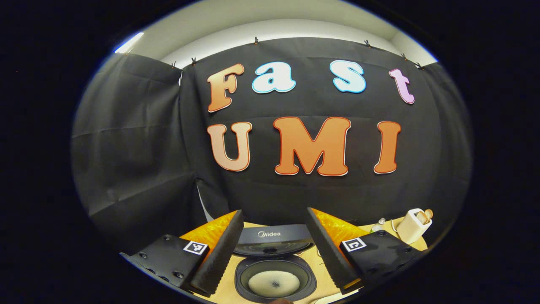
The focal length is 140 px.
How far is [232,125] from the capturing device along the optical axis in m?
0.72

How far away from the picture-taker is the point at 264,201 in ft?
2.46

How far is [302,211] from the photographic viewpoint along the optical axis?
68.5 cm

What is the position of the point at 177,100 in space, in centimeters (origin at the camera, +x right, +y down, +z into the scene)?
(-71.9, -47.0, 79.1)

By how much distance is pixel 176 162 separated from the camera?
0.77 meters

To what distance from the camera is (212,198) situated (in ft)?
3.17

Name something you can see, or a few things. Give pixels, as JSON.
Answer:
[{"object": "rice cooker", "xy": [274, 270]}]

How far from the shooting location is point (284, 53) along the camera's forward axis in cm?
55.8

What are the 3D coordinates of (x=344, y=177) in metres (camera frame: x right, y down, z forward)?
(0.361, 0.130, 0.572)

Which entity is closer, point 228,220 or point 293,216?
point 228,220

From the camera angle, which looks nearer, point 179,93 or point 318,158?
point 318,158

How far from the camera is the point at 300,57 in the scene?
1.755ft

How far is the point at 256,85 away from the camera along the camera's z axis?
641 millimetres

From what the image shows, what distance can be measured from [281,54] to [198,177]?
43.69 inches

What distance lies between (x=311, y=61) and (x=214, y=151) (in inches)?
32.58

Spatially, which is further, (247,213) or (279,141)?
(247,213)

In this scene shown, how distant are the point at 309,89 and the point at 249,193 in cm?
72.7

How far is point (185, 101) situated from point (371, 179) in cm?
131.9
